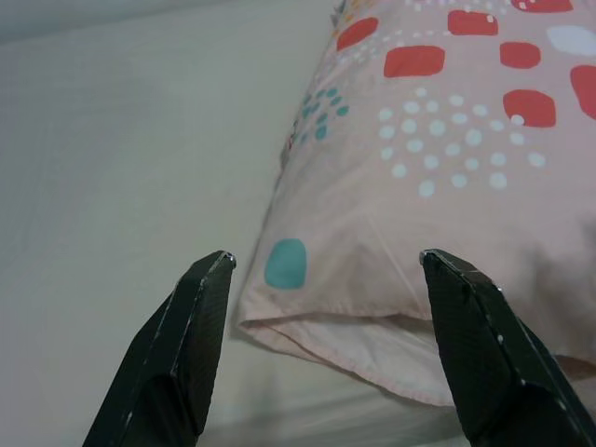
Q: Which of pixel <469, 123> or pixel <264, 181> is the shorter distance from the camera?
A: Pixel <469, 123>.
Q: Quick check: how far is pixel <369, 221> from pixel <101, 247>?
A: Around 13.0 in.
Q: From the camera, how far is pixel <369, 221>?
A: Around 11.6 in.
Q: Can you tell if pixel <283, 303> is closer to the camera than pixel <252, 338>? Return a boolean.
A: True
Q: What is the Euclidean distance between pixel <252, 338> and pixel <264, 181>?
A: Around 7.8 in.
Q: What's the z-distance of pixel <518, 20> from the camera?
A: Around 15.7 in.
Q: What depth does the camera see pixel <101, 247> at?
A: Around 17.6 in.
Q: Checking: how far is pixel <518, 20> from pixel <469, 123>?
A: Around 6.9 in.
